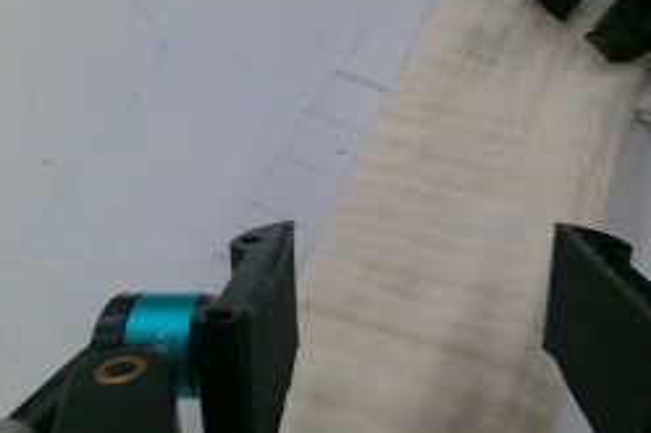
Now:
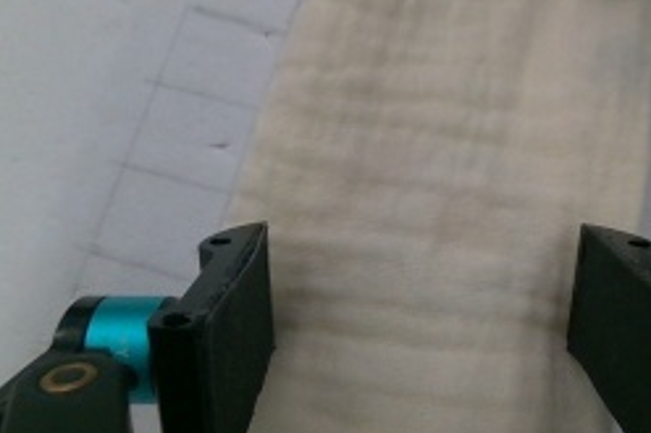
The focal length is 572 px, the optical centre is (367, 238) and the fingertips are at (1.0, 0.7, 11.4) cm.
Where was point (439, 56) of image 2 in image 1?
[484, 98]
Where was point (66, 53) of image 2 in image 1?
[253, 90]
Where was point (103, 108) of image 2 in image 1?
[270, 124]
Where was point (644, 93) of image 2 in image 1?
[614, 131]
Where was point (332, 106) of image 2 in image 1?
[412, 116]
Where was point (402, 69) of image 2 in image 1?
[460, 101]
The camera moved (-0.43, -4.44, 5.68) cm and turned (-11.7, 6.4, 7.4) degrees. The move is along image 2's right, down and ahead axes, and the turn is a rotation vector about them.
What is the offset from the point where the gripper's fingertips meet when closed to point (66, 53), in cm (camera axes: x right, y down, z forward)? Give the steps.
In image 1: (253, 90)
Lens distortion: small
With the camera's turn undone = (253, 90) rotated by (11.7, -6.4, -7.4) degrees = (144, -28)
Parallax in y = -28 − 53 = -81 px
Pixels from centre = -28 − 238 = -266 px
Depth = (focal length × move down − pixels from centre × move ahead) ÷ parallax = (572 × (-4.44) − (-266) × 5.68) ÷ (-81) = (-2539.68 − (-1510.88)) ÷ (-81) = -1028.8 ÷ (-81) = 12.7 cm
Right of the camera = (x − centre x) × depth ÷ focal length = (66 − 367) × 12.7 ÷ 572 = -6.7 cm
Down from the camera = (y − centre y) × depth ÷ focal length = (53 − 238) × 12.7 ÷ 572 = -4.1 cm
From the fingertips = (right, down, depth) − fingertips = (-6.7, -4.1, 12.7) − (1.0, 0.7, 11.4) = (-7.7, -4.8, 1.3) cm
Would the fingertips close on that exact spot? no
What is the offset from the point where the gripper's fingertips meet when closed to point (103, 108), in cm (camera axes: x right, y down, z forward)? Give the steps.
In image 1: (270, 124)
Lens distortion: small
With the camera's turn undone = (270, 124) rotated by (11.7, -6.4, -7.4) degrees = (171, 10)
Parallax in y = 10 − 108 = -98 px
Pixels from centre = 10 − 238 = -228 px
Depth = (focal length × move down − pixels from centre × move ahead) ÷ parallax = (572 × (-4.44) − (-228) × 5.68) ÷ (-98) = (-2539.68 − (-1295.04)) ÷ (-98) = -1244.64 ÷ (-98) = 12.7 cm
Right of the camera = (x − centre x) × depth ÷ focal length = (103 − 367) × 12.7 ÷ 572 = -5.9 cm
Down from the camera = (y − centre y) × depth ÷ focal length = (108 − 238) × 12.7 ÷ 572 = -2.9 cm
From the fingertips = (right, down, depth) − fingertips = (-5.9, -2.9, 12.7) − (1.0, 0.7, 11.4) = (-6.9, -3.6, 1.3) cm
Would the fingertips close on that exact spot? no
